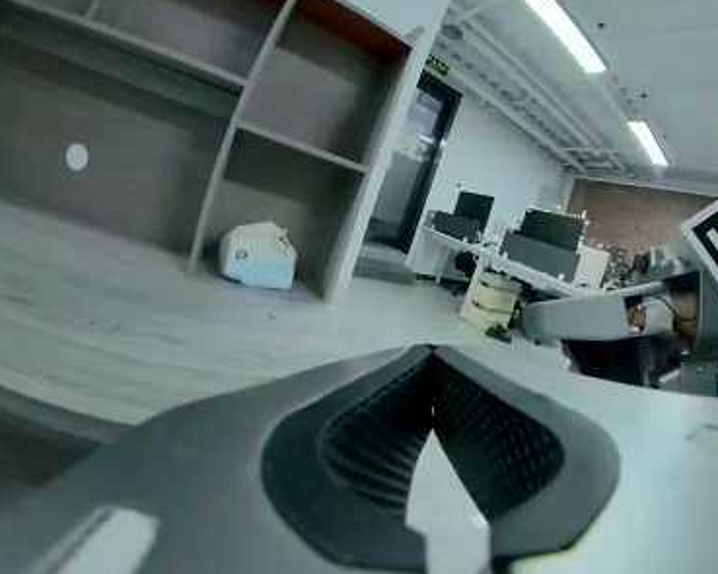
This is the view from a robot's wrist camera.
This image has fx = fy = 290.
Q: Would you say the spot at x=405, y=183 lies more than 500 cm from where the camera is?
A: no
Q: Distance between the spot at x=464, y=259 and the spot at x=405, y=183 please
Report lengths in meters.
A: About 1.278 m.
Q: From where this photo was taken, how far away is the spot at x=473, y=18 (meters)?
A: 1.713 m from the camera.
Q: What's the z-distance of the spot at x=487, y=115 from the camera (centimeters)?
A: The depth is 338.2 cm.
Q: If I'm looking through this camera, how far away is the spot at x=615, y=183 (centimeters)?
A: Roughly 356.4 cm from the viewpoint.
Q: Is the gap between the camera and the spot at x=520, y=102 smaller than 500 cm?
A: yes
